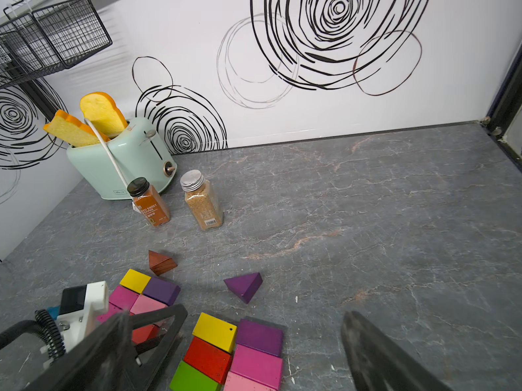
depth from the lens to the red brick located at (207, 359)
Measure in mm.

I'd estimate 290 millimeters.

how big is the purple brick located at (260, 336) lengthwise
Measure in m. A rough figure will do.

It measures roughly 0.06 meters.

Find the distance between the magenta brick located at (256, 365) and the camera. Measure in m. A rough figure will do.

It's roughly 0.27 meters from the lens.

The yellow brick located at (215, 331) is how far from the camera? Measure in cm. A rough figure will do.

Approximately 31 centimeters.

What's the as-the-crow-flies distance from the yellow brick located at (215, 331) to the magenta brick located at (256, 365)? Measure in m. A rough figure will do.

That's roughly 0.07 meters.

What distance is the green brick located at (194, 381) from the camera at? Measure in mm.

About 278 millimeters.

